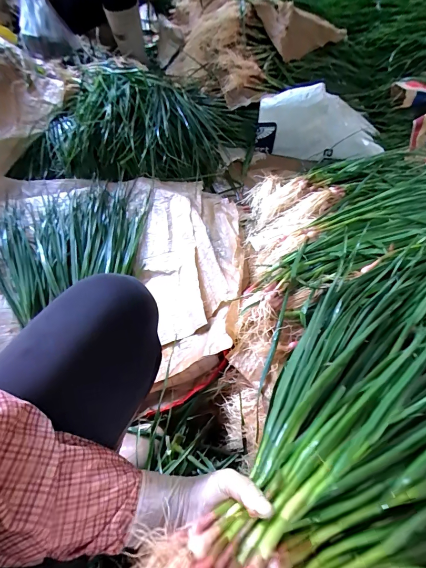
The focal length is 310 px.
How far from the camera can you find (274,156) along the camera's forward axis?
3.853 ft

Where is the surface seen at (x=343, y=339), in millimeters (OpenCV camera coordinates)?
(198, 84, 470)

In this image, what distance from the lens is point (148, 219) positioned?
0.86m

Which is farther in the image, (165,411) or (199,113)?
(199,113)

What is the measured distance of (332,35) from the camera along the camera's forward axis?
1243 millimetres

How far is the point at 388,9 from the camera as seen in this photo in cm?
144.1

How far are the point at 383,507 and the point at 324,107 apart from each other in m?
1.18

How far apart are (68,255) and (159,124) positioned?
18.84 inches

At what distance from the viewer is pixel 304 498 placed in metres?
0.30

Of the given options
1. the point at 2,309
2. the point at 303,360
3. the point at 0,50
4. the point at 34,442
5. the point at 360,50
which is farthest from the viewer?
the point at 360,50

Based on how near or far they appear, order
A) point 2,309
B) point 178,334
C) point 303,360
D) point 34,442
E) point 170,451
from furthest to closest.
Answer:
point 2,309, point 178,334, point 170,451, point 303,360, point 34,442

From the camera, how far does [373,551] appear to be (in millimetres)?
296

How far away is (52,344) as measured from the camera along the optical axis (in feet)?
1.04

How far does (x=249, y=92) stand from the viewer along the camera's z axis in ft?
3.76

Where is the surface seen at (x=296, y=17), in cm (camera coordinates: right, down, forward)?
(31.0, -99.0, 115.2)

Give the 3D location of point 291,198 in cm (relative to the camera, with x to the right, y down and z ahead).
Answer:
(19.1, -21.0, 75.7)

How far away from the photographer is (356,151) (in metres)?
1.12

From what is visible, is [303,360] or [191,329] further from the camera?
[191,329]

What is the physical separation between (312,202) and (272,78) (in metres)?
0.73

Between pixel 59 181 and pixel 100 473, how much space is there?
86.7 centimetres

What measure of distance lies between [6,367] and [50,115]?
909 millimetres

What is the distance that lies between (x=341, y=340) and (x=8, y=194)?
956mm

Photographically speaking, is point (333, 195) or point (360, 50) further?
point (360, 50)
